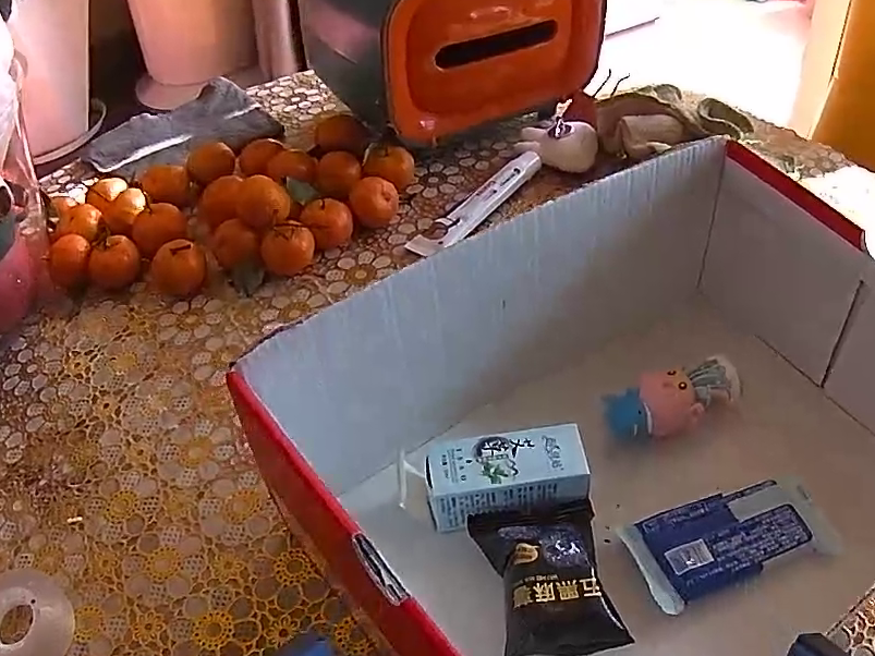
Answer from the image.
Sweeping your eyes across the image from left to right, which do you reach first, the black snack packet at column 559, row 611 or the blue wrapper at column 699, row 548? The black snack packet
Which half of the frame is the better place to drop a tool that must not touch the blue wrapper at column 699, row 548, right or left? Left
